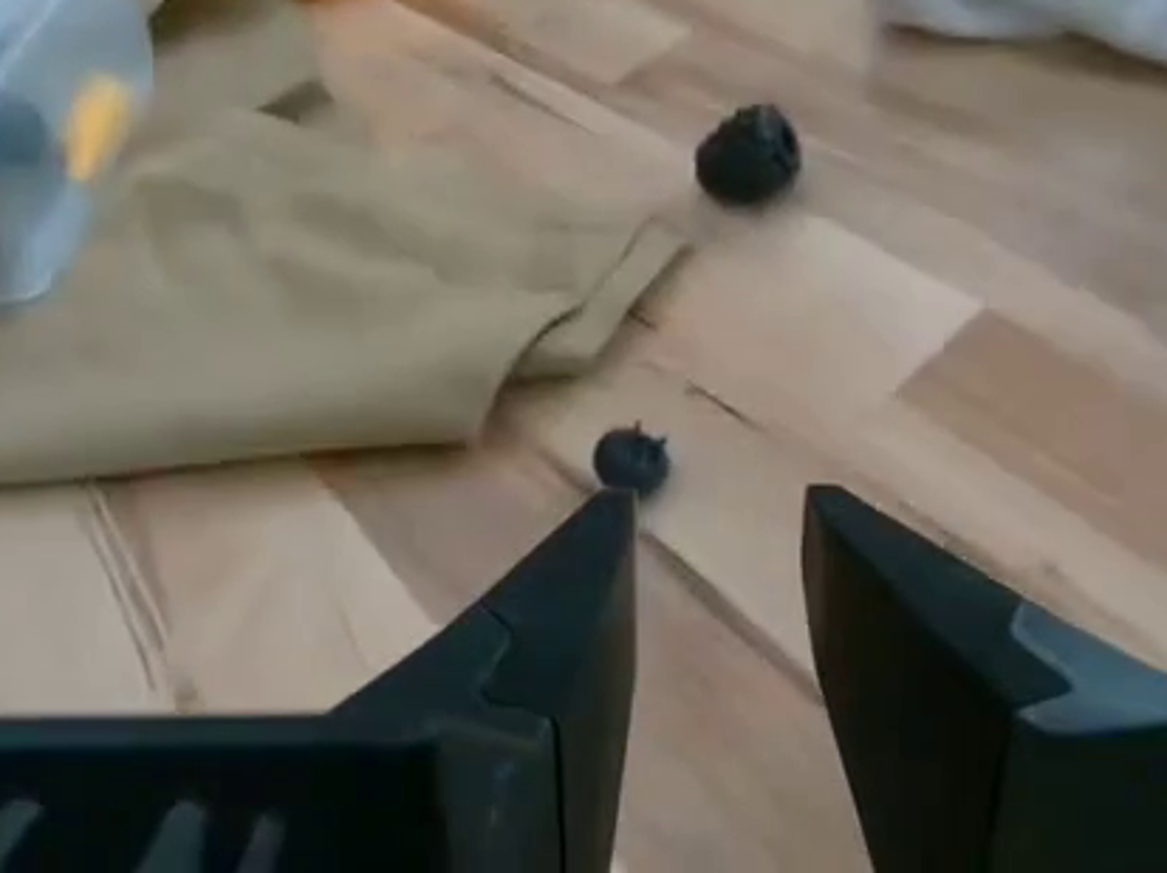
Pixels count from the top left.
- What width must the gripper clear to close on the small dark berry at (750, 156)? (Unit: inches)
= 1.1
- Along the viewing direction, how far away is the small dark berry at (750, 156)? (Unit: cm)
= 23.0
